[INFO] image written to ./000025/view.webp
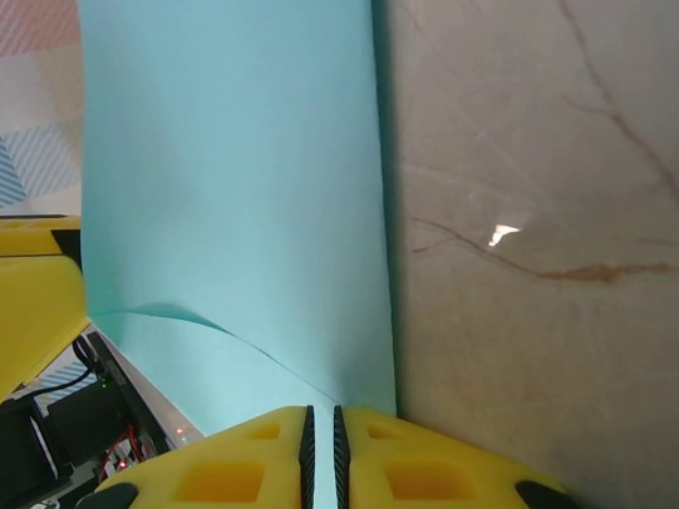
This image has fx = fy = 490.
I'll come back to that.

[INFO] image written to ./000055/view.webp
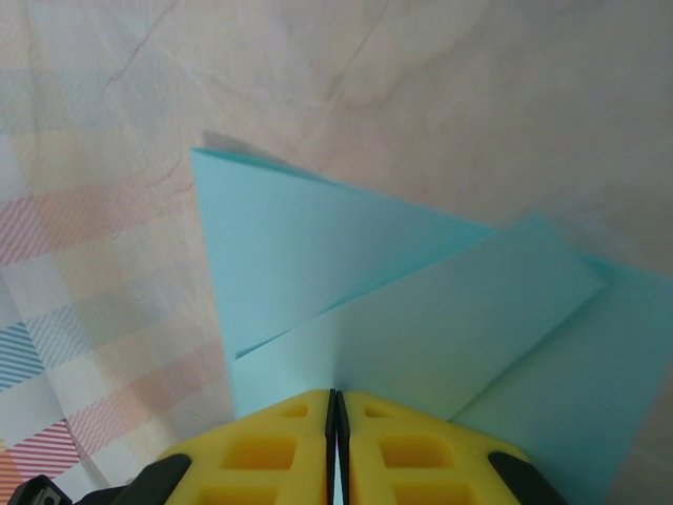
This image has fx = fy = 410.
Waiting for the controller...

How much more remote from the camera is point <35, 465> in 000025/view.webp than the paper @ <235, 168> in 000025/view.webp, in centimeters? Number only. 29.6
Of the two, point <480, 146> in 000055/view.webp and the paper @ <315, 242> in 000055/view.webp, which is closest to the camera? point <480, 146> in 000055/view.webp
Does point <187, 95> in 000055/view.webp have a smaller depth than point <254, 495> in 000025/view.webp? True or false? false
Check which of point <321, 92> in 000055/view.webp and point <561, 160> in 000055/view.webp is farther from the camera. point <321, 92> in 000055/view.webp
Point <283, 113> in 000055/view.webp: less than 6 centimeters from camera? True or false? false
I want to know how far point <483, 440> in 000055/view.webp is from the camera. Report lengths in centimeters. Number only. 6.6
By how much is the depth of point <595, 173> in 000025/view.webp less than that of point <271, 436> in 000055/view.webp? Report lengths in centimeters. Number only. 2.3
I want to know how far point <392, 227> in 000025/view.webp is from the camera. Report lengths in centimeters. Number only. 7.1
